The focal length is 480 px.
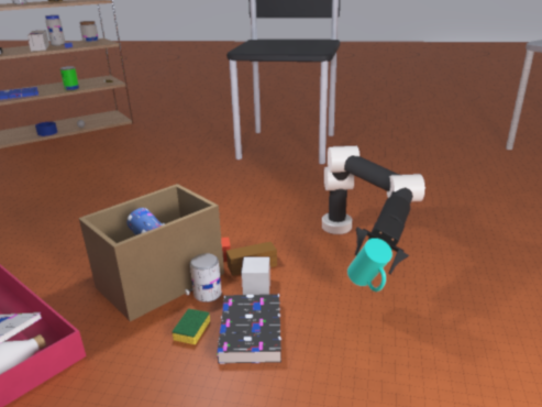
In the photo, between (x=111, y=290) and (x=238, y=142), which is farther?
(x=238, y=142)

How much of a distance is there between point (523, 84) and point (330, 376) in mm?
1671

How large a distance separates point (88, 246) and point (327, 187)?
72.2cm

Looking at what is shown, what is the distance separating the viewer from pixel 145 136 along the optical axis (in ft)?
8.25

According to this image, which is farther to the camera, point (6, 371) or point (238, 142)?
point (238, 142)

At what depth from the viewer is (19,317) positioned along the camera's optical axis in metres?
1.12

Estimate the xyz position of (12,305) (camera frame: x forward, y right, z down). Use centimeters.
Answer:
(127.1, -68.7, 27.1)

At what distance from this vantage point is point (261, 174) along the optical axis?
2031mm

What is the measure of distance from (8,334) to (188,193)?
56.6 cm

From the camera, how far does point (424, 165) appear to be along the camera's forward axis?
2.07 meters

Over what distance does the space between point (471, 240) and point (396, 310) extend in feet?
1.50

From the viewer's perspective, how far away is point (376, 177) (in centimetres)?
135.3

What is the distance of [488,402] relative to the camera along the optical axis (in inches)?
37.68

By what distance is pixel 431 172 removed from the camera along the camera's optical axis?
6.579 feet

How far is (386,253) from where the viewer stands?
110.7 centimetres

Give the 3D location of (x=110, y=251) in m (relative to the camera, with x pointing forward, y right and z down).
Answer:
(1.137, -0.380, 0.113)

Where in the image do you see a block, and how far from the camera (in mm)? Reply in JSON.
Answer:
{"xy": [250, 252], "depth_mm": 1377}
